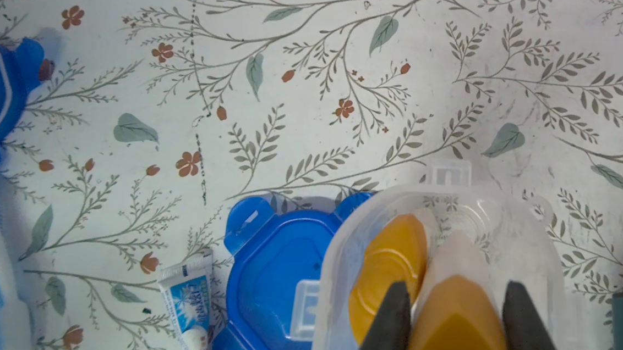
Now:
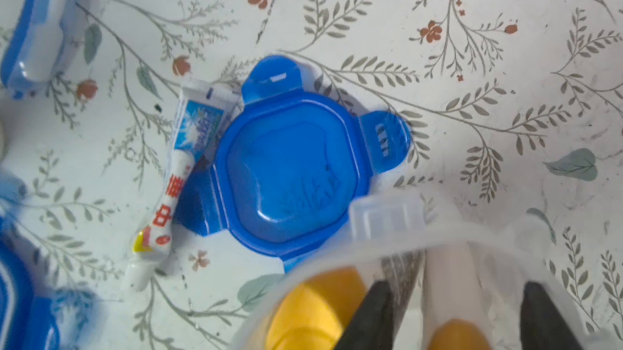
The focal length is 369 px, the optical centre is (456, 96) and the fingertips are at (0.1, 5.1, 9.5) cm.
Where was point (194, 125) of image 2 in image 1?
[187, 303]
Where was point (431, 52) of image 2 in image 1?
[352, 124]
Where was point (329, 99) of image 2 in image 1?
[290, 211]
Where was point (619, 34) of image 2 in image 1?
[487, 24]
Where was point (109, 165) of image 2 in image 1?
out of view
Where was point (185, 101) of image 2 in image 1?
[168, 291]
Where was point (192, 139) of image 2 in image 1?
[193, 315]
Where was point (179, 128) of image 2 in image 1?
[175, 314]
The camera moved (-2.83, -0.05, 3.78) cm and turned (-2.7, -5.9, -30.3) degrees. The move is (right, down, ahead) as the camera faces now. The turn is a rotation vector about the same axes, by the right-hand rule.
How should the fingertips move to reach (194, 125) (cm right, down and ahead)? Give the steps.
Same point in image 1: (187, 303)
Lens distortion: small
With the camera's turn undone = (187, 303) rotated by (2.7, 5.9, 30.3) degrees = (188, 129)
Disparity in x = 188 - 194 = -6 px, too small to triangulate
Depth ≈ 20.0 cm
Right of the camera = (x - centre x) * depth / focal length = (194 - 456) * 20.0 / 369 = -14.2 cm
Down from the camera = (y - centre y) * depth / focal length = (125 - 96) * 20.0 / 369 = 1.6 cm
From the fingertips = (right, down, depth) - fingertips = (-14.2, 1.6, 20.0) - (0.1, 5.1, 9.5) = (-14.3, -3.5, 10.5) cm
If I closed now, would that point be between the fingertips? no
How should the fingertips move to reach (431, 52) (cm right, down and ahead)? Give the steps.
Same point in image 1: (352, 124)
Lens distortion: small
With the camera's turn undone = (352, 124) rotated by (2.7, 5.9, 30.3) degrees = (395, 62)
Disparity in x = 395 - 431 = -36 px
Pixels from centre = 395 - 456 = -61 px
Depth = (focal length * move right - pixels from centre * move ahead) / disparity = (369 * (-2.83) - (-61) * 3.78) / (-36) = (-1044.27 - (-230.58)) / (-36) = -813.69 / (-36) = 22.6 cm
Right of the camera ≈ -1.6 cm
Down from the camera ≈ -2.5 cm
From the fingertips = (right, down, depth) - fingertips = (-1.6, -2.5, 22.6) - (0.1, 5.1, 9.5) = (-1.7, -7.6, 13.1) cm
If I closed now, would that point be between the fingertips? no
